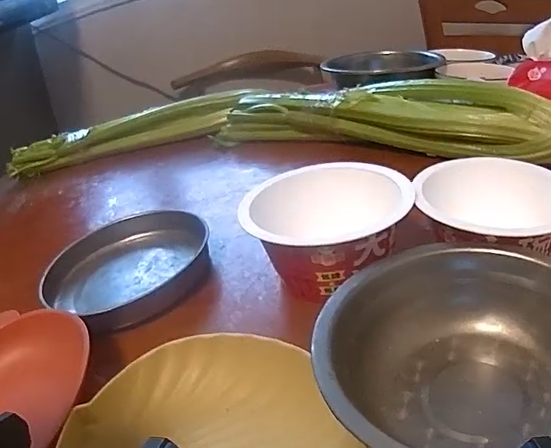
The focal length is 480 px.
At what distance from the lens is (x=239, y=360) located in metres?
0.23

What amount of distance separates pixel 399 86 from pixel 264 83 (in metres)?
1.00

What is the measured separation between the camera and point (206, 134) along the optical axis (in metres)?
0.64

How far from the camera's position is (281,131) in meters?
0.56

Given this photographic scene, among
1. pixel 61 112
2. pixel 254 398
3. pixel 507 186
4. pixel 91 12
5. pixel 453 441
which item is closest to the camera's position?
pixel 453 441

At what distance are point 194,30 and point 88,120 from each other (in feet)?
1.47

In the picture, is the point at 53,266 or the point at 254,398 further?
the point at 53,266

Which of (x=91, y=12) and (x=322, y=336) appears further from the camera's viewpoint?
(x=91, y=12)

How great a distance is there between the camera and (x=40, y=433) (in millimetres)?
215

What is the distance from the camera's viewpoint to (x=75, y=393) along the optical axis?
0.708 feet

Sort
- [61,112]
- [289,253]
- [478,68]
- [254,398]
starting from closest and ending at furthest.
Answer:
[254,398]
[289,253]
[478,68]
[61,112]

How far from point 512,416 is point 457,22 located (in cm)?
121.6

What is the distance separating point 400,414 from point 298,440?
0.05m

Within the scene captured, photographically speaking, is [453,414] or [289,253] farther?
[289,253]

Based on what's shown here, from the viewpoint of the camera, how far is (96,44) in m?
1.38

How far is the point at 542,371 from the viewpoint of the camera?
0.20 metres

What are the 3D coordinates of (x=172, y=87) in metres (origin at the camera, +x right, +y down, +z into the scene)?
(-0.323, -0.425, 1.421)

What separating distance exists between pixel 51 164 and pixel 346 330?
60.3 centimetres

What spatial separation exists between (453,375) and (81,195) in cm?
47.3

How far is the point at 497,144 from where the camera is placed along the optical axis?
411 mm

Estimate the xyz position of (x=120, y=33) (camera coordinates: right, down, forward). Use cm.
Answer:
(-49.2, -60.3, 136.9)

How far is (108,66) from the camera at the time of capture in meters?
1.41

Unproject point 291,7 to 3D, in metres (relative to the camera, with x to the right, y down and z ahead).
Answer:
(0.026, -0.657, 1.353)
